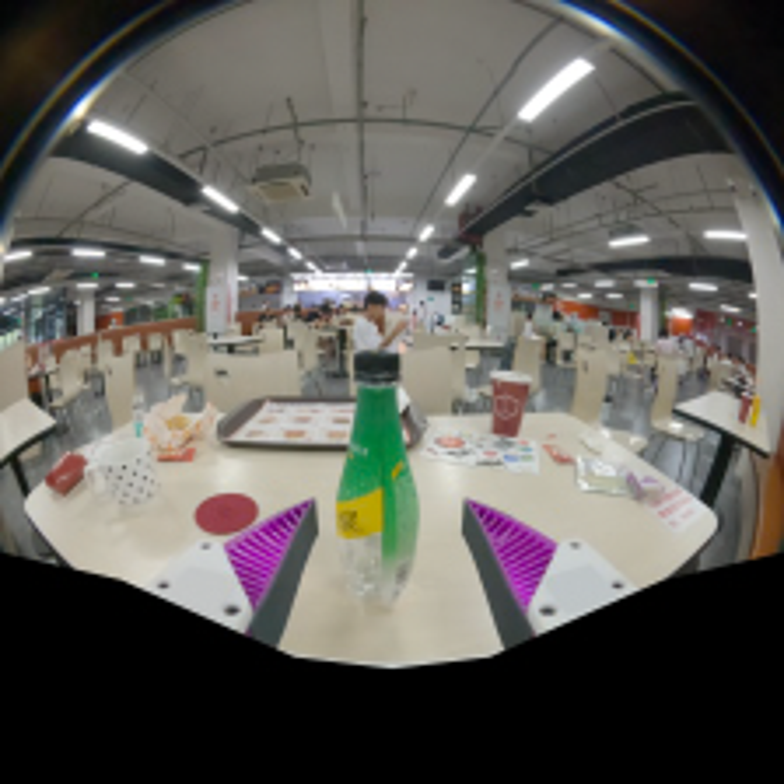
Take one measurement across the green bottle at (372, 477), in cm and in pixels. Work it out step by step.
True span: about 4.4 cm
Opposite edges: (341, 477), (411, 477)
Span in pixels = 411 - 341 = 70 px
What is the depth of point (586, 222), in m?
4.47
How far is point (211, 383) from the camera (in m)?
0.89
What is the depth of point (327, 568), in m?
0.26
